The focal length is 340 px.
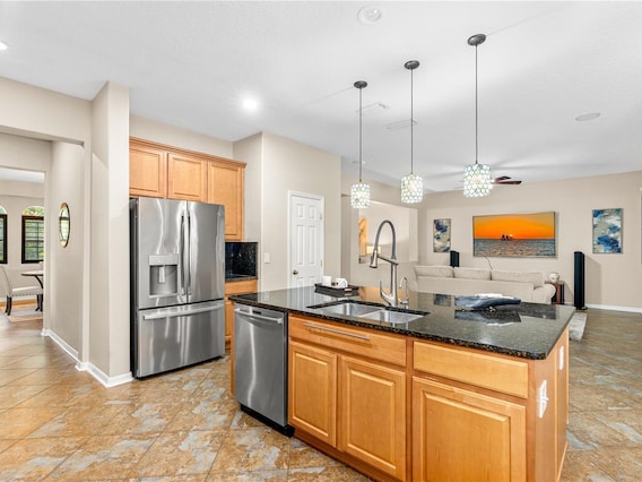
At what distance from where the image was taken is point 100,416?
266 centimetres

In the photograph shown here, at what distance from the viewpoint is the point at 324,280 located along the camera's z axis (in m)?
3.15

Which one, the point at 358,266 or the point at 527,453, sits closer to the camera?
the point at 527,453

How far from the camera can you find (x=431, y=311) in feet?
6.61

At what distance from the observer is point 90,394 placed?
3.07 metres

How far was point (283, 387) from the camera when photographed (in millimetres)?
2278

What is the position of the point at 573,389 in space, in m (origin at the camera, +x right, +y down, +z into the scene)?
(2.25, 1.32, 2.93)

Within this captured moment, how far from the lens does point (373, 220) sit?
1018 centimetres

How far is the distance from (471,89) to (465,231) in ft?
19.6

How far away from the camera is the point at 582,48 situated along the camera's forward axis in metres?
2.45

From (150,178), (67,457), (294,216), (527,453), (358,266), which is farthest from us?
(358,266)

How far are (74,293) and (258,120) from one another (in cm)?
289

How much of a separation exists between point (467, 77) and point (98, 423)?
158 inches

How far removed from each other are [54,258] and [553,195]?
361 inches

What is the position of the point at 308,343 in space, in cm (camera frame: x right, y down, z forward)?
(-8, 63, 212)

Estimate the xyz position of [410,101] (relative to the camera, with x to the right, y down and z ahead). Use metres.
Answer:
(0.93, -1.44, 3.48)

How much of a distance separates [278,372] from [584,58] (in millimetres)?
3308

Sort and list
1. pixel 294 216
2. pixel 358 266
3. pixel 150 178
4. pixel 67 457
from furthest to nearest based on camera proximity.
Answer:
pixel 358 266, pixel 294 216, pixel 150 178, pixel 67 457

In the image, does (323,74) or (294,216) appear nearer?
(323,74)

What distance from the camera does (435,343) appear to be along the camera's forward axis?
1.51m

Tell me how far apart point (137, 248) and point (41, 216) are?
22.8 ft

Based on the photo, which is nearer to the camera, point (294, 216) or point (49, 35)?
point (49, 35)

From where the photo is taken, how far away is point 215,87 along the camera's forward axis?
328 centimetres
